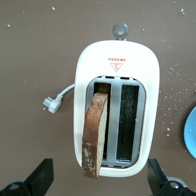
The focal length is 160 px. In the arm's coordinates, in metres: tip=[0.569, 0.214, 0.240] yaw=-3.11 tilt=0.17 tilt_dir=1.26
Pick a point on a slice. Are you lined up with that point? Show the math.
Slice: at (94, 137)
Where the gripper would land: (107, 126)
Gap right in the picture ≈ -0.009 m
Gap up in the picture ≈ 0.016 m, after correcting for the viewing angle (in raw pixels, the point is below the landing spot)
Picture right, in the arm's axes = (cos(yaw), sin(yaw)) = (cos(-3.11), sin(-3.11)) = (-1.000, -0.032)
Picture up, in the arm's axes = (-sin(yaw), cos(yaw)) = (0.032, -1.000)
Move = gap right * picture right + gap up * picture up = -0.009 * (-1.000, -0.032) + 0.016 * (0.032, -1.000) = (0.010, -0.016) m
Goal = tip + move = (0.569, 0.214) + (0.010, -0.016) = (0.579, 0.198) m
Distance to move = sqrt(0.010^2 + (-0.016)^2) = 0.019 m
Lined up (within 0.02 m)? 0.019 < 0.02, so yes
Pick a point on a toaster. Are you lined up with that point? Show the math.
Toaster: at (149, 82)
Where the gripper would land: (107, 126)
Gap right in the picture ≈ 0.062 m
Gap up in the picture ≈ 0.068 m
Picture right, in the arm's axes = (cos(yaw), sin(yaw)) = (cos(-3.11), sin(-3.11)) = (-1.000, -0.032)
Picture up, in the arm's axes = (-sin(yaw), cos(yaw)) = (0.032, -1.000)
Move = gap right * picture right + gap up * picture up = 0.062 * (-1.000, -0.032) + 0.068 * (0.032, -1.000) = (-0.060, -0.070) m
Goal = tip + move = (0.569, 0.214) + (-0.060, -0.070) = (0.509, 0.144) m
Distance to move = sqrt((-0.060)^2 + (-0.070)^2) = 0.092 m
Lined up (within 0.02 m)? 0.092 >= 0.02, so no
